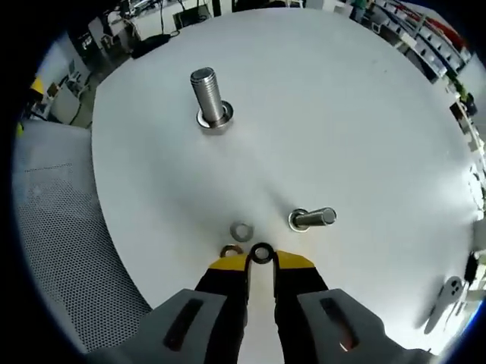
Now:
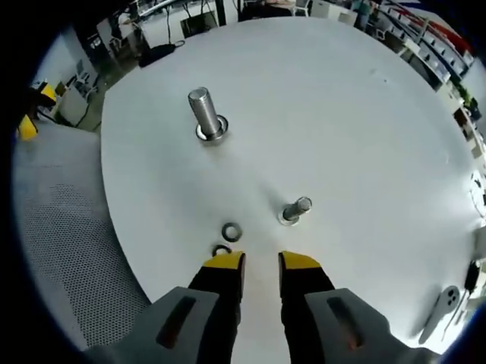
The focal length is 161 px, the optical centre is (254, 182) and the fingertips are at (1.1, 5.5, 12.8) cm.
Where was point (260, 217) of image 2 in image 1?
[268, 218]
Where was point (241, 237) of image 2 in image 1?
[252, 237]
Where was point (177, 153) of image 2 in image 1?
[176, 144]
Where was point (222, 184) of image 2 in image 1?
[228, 178]
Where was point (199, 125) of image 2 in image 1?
[200, 111]
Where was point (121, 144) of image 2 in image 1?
[113, 138]
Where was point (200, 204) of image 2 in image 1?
[203, 201]
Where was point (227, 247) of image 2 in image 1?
[237, 247]
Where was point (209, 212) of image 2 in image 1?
[213, 211]
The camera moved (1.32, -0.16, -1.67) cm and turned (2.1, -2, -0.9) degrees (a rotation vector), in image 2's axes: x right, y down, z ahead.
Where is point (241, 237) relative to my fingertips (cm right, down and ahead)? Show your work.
Same point in image 1: (252, 237)
Lens distortion: small
With the camera's turn undone = (252, 237) rotated by (-2.1, 2, 0.9) degrees = (257, 244)
Shift in x = 257 - 241 = 16 px
Pixels from centre = 257 - 254 = 3 px
Depth = (focal length · move right - pixels from centre · move ahead) / shift = (161 · 1.32 - 3 · (-1.67)) / 16 = (212.52 - (-5.01)) / 16 = 217.53 / 16 = 13.6 cm
Right of the camera ≈ -1.2 cm
Down from the camera ≈ 4.9 cm
From the fingertips = (right, down, depth) - fingertips = (-1.2, 4.9, 13.6) - (1.1, 5.5, 12.8) = (-2.3, -0.6, 0.8) cm
Between the fingers? maybe
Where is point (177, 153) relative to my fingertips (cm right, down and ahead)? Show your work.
Same point in image 1: (176, 144)
Lens distortion: small
With the camera's turn undone = (176, 144) rotated by (-2.1, 2, 0.9) degrees = (184, 150)
Shift in x = 184 - 177 = 7 px, too small to triangulate
Depth by eye ≈ 17.1 cm
Right of the camera ≈ -9.1 cm
Down from the camera ≈ -3.4 cm
From the fingertips = (right, down, depth) - fingertips = (-9.1, -3.4, 17.1) - (1.1, 5.5, 12.8) = (-10.2, -8.9, 4.3) cm
Between the fingers? no
